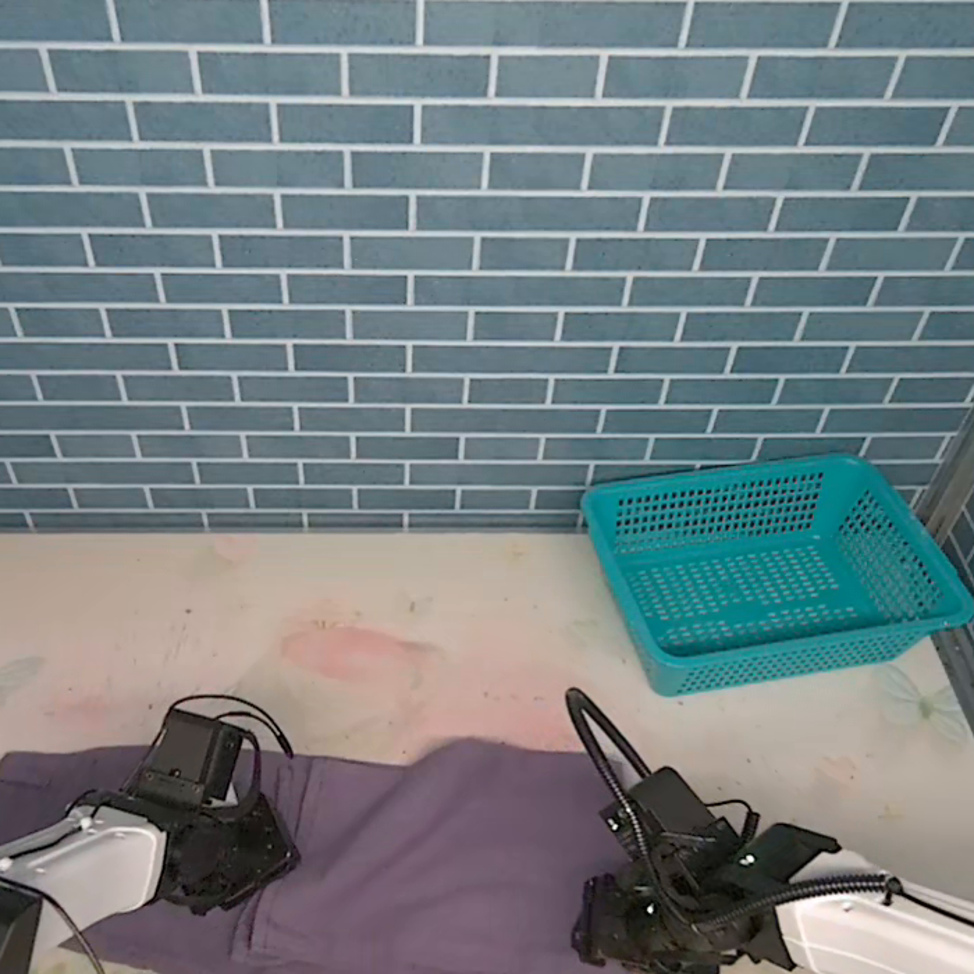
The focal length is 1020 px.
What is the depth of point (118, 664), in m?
1.115
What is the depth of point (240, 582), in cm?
119.2
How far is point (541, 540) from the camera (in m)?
1.247
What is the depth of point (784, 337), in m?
1.064
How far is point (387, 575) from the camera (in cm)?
120.7
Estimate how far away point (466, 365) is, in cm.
108.0
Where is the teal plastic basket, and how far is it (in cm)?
(732, 575), 119.9 cm
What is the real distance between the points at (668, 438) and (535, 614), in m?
0.252
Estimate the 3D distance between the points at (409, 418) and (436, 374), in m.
0.062
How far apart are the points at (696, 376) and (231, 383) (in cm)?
50.1
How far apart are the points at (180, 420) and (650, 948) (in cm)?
74.3
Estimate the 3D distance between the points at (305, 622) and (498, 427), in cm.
30.9
